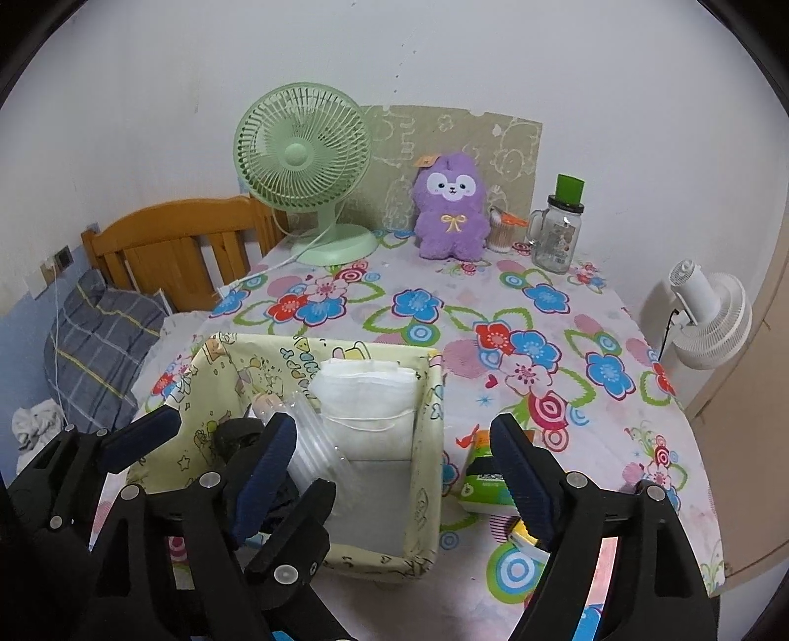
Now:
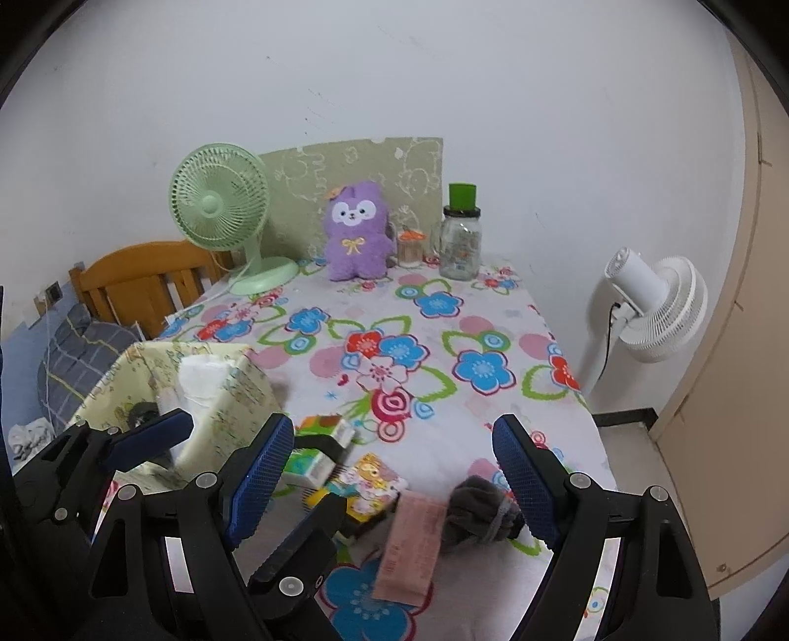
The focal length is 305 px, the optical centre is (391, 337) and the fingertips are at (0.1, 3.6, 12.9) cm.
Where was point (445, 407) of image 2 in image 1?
[592, 412]
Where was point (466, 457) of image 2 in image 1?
[621, 464]
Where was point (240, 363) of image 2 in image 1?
[438, 377]
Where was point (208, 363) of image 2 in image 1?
[373, 373]
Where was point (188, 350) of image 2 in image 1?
[325, 351]
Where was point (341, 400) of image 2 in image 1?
[497, 405]
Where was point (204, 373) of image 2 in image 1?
[370, 387]
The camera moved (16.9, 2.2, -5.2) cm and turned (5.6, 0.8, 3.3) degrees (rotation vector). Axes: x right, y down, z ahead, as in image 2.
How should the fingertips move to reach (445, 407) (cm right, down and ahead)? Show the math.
Match in image 1: (592, 412)
Lens distortion: too large to triangulate
Estimated depth ≈ 32.7 cm
Right of the camera = (x - centre x) * depth / focal length = (445 - 391) * 32.7 / 305 = 5.8 cm
Down from the camera = (y - centre y) * depth / focal length = (407 - 337) * 32.7 / 305 = 7.5 cm
Offset = (right, down, depth) - fingertips = (5.8, 7.5, 32.7) - (0.1, 3.6, 12.9) = (5.7, 3.9, 19.8) cm
Between the fingers? no
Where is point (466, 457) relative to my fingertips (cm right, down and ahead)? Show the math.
Match in image 1: (621, 464)
Lens distortion: too large to triangulate
Estimated depth ≈ 27.1 cm
Right of the camera ≈ 7.2 cm
Down from the camera ≈ 11.5 cm
Offset = (right, down, depth) - fingertips = (7.2, 11.5, 27.1) - (0.1, 3.6, 12.9) = (7.1, 7.9, 14.2) cm
Between the fingers? no
